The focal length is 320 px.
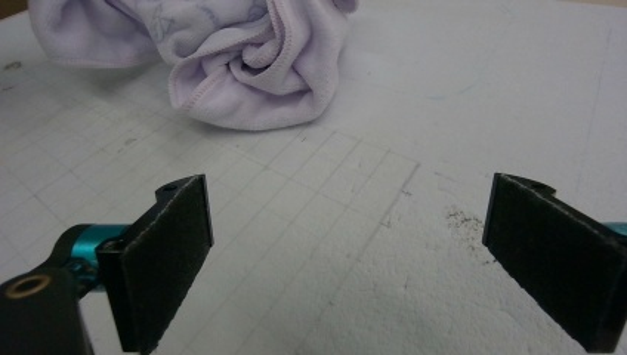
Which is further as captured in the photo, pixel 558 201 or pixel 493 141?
pixel 493 141

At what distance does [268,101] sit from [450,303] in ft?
0.545

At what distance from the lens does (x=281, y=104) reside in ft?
0.734

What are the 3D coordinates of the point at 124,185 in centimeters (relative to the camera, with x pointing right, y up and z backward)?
(-11.8, -0.5, -20.0)

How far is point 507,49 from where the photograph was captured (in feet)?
0.841

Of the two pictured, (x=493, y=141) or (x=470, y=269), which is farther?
(x=493, y=141)

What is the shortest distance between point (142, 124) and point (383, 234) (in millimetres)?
195

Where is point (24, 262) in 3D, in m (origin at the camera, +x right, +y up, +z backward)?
(-0.153, -0.045, -0.169)

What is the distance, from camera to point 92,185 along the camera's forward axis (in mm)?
203

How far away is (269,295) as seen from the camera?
5.67 inches

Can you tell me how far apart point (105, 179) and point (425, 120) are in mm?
210

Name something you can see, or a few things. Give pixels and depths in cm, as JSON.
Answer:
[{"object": "towel", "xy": [244, 67], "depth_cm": 21.9}]

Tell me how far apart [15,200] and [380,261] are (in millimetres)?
227

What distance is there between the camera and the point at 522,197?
0.082m

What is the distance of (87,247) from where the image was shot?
69 mm

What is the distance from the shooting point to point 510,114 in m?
0.205

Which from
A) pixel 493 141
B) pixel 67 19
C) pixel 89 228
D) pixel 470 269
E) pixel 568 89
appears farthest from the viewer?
pixel 67 19

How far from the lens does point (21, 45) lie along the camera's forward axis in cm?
37.8
